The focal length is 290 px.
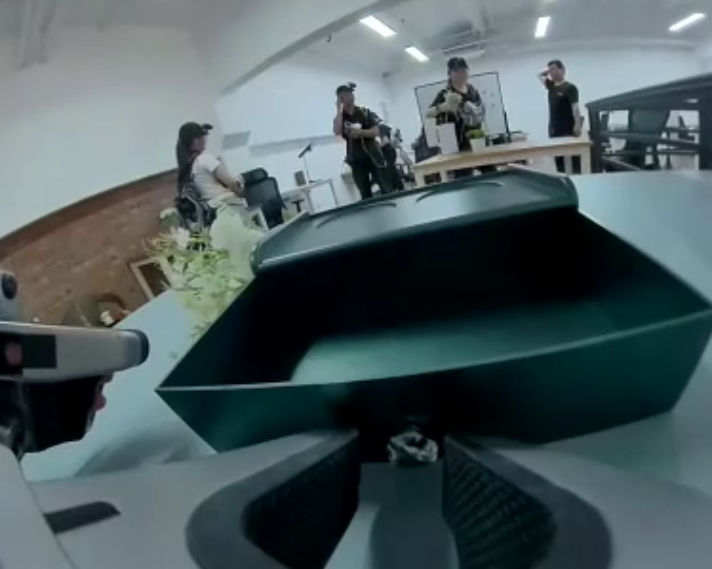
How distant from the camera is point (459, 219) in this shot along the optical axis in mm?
176

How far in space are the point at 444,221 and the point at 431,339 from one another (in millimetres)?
78

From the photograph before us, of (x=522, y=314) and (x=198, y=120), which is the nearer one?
(x=522, y=314)

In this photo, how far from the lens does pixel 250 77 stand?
2795mm

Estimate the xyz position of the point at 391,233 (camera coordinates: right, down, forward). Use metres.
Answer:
(0.023, -0.034, 0.187)

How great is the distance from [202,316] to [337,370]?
6.49 inches

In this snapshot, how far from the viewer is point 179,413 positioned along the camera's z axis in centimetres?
14.0

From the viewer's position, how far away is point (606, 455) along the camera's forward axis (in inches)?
3.02

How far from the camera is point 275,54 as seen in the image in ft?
7.916

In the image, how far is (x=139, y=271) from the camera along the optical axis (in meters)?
2.584

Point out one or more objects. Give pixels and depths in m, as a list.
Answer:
- knob (408, 448): 0.103 m

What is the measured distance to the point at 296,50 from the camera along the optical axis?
2436mm

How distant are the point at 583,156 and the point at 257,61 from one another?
3.060 meters

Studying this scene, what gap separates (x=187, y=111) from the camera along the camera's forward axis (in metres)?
2.754

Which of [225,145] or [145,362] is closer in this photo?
[145,362]

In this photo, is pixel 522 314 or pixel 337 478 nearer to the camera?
pixel 337 478

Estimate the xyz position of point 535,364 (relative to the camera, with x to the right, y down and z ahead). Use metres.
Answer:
(0.054, 0.024, 0.074)
